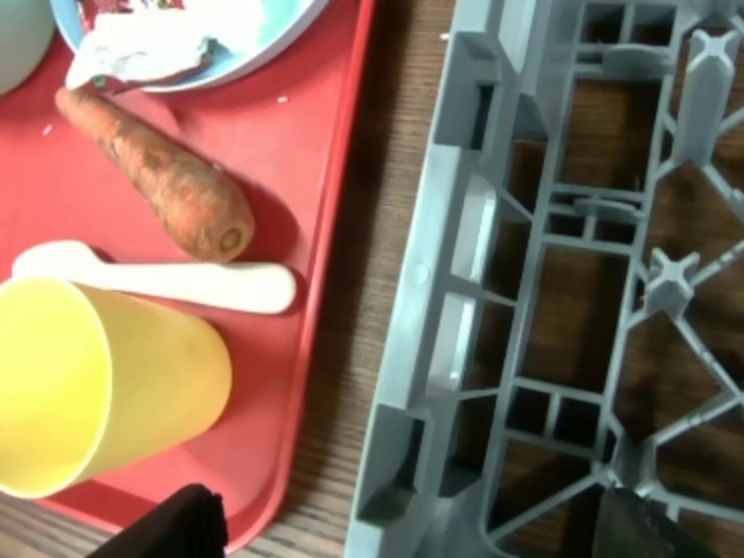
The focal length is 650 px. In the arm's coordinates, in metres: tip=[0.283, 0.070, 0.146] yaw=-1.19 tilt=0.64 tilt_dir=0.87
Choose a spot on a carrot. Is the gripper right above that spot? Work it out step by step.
Carrot: pixel (193, 193)
Going straight down, the gripper lands at: (539, 427)
Offset right in the picture ~ -0.138 m
Offset up in the picture ~ 0.091 m
Picture right, in the arm's axes = (cos(yaw), sin(yaw)) = (cos(-1.19), sin(-1.19)) = (0.372, -0.928)
Picture up, in the arm's axes = (-sin(yaw), cos(yaw)) = (0.928, 0.372)
Move = offset right * picture right + offset up * picture up = -0.138 * (0.372, -0.928) + 0.091 * (0.928, 0.372) = (0.033, 0.162) m
Target = tip + move = (0.283, 0.070) + (0.033, 0.162) = (0.316, 0.232) m
Length of the move = sqrt(0.033**2 + 0.162**2) = 0.165 m
Lined up (within 0.02 m)? 0.165 >= 0.02, so no
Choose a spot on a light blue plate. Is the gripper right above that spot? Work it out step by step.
Light blue plate: pixel (295, 3)
Going straight down, the gripper lands at: (539, 427)
Offset right in the picture ~ -0.104 m
Offset up in the picture ~ 0.179 m
Picture right, in the arm's axes = (cos(yaw), sin(yaw)) = (cos(-1.19), sin(-1.19)) = (0.372, -0.928)
Picture up, in the arm's axes = (-sin(yaw), cos(yaw)) = (0.928, 0.372)
Move = offset right * picture right + offset up * picture up = -0.104 * (0.372, -0.928) + 0.179 * (0.928, 0.372) = (0.127, 0.163) m
Target = tip + move = (0.283, 0.070) + (0.127, 0.163) = (0.410, 0.233) m
Length of the move = sqrt(0.127**2 + 0.163**2) = 0.207 m
Lined up (within 0.02 m)? 0.207 >= 0.02, so no
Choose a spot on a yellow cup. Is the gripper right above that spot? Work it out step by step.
Yellow cup: pixel (89, 369)
Going straight down, the gripper lands at: (539, 427)
Offset right in the picture ~ -0.194 m
Offset up in the picture ~ 0.018 m
Picture right, in the arm's axes = (cos(yaw), sin(yaw)) = (cos(-1.19), sin(-1.19)) = (0.372, -0.928)
Picture up, in the arm's axes = (-sin(yaw), cos(yaw)) = (0.928, 0.372)
Move = offset right * picture right + offset up * picture up = -0.194 * (0.372, -0.928) + 0.018 * (0.928, 0.372) = (-0.055, 0.187) m
Target = tip + move = (0.283, 0.070) + (-0.055, 0.187) = (0.228, 0.257) m
Length of the move = sqrt((-0.055)**2 + 0.187**2) = 0.195 m
Lined up (within 0.02 m)? 0.195 >= 0.02, so no
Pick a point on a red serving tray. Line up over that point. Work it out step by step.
Red serving tray: pixel (1, 185)
Going straight down, the gripper lands at: (539, 427)
Offset right in the picture ~ -0.296 m
Offset up in the picture ~ 0.117 m
Picture right, in the arm's axes = (cos(yaw), sin(yaw)) = (cos(-1.19), sin(-1.19)) = (0.372, -0.928)
Picture up, in the arm's axes = (-sin(yaw), cos(yaw)) = (0.928, 0.372)
Move = offset right * picture right + offset up * picture up = -0.296 * (0.372, -0.928) + 0.117 * (0.928, 0.372) = (-0.002, 0.318) m
Target = tip + move = (0.283, 0.070) + (-0.002, 0.318) = (0.281, 0.388) m
Length of the move = sqrt((-0.002)**2 + 0.318**2) = 0.318 m
Already lined up (within 0.02 m)? 0.318 >= 0.02, so no
